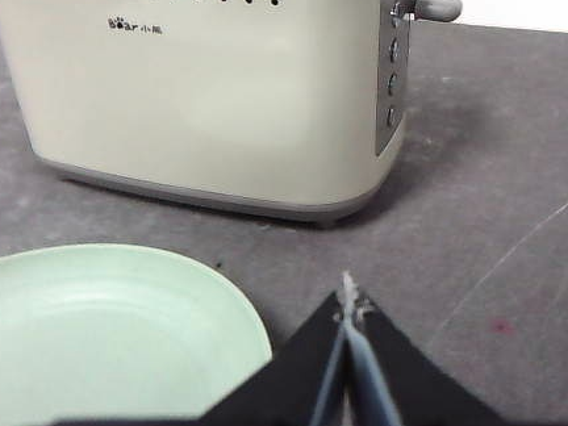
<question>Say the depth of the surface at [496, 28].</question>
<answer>approximately 27.0 inches</answer>
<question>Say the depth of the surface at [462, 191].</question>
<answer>approximately 15.7 inches</answer>
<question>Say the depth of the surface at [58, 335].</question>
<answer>approximately 11.9 inches</answer>
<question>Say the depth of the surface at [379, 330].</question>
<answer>approximately 4.3 inches</answer>
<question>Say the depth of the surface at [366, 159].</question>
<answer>approximately 13.6 inches</answer>
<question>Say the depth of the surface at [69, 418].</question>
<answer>approximately 10.4 inches</answer>
